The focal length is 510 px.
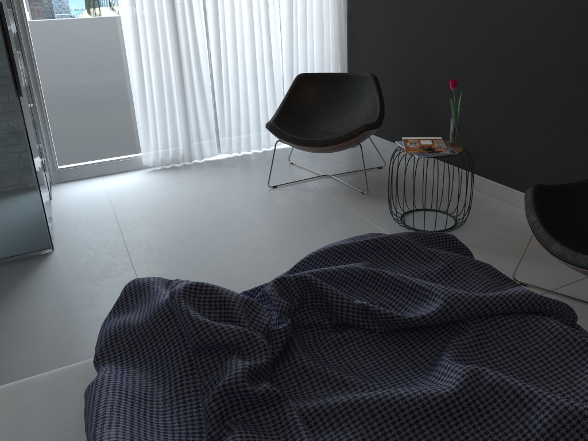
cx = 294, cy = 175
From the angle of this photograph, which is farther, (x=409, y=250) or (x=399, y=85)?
(x=399, y=85)

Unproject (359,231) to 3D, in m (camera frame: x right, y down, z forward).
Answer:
(0.36, 0.31, 2.78)

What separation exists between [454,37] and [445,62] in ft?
0.58

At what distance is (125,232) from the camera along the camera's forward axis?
2906mm

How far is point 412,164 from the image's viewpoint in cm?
382

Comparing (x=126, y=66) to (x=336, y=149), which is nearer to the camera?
(x=336, y=149)

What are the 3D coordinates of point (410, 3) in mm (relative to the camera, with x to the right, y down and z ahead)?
(816, -1202, 3544)

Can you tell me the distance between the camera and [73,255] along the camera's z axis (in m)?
2.67

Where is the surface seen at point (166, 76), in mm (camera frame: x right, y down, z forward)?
(-961, -749, 3834)

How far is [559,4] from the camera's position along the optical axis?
8.28 feet

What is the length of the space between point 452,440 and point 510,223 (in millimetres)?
2172

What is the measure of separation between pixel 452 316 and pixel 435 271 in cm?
18

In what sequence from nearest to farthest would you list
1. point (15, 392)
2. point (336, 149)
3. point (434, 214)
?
1. point (15, 392)
2. point (434, 214)
3. point (336, 149)

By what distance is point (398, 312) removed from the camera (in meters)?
1.09

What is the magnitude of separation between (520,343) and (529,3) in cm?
223

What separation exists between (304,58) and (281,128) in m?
1.03

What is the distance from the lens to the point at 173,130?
13.0ft

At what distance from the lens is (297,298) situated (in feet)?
3.61

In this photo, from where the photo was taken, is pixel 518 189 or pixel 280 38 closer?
pixel 518 189

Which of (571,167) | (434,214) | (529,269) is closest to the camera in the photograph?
(529,269)

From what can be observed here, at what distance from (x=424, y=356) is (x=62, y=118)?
343cm

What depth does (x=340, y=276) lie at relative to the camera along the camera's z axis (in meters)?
1.19

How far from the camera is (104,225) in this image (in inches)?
119
